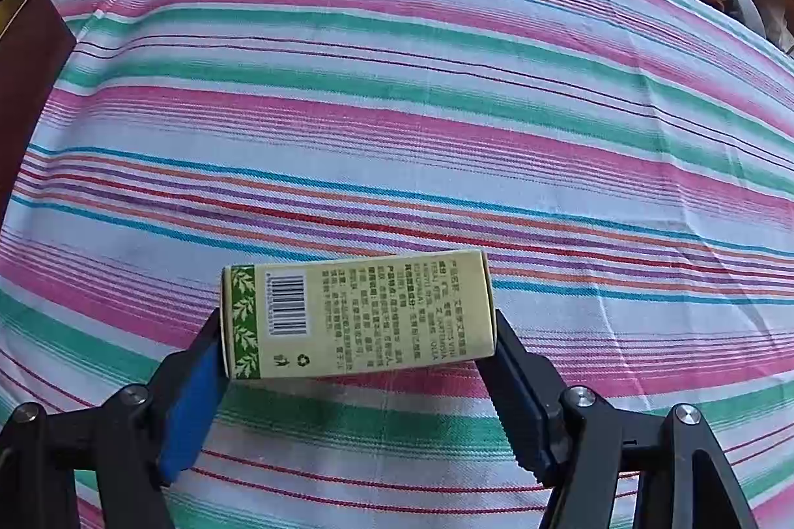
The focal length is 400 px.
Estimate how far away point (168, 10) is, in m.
0.203
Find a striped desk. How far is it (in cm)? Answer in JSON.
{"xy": [423, 77], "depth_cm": 17.4}
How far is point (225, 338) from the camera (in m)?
0.093
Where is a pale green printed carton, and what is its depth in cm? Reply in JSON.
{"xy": [357, 315], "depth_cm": 9.5}
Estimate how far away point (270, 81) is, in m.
0.173
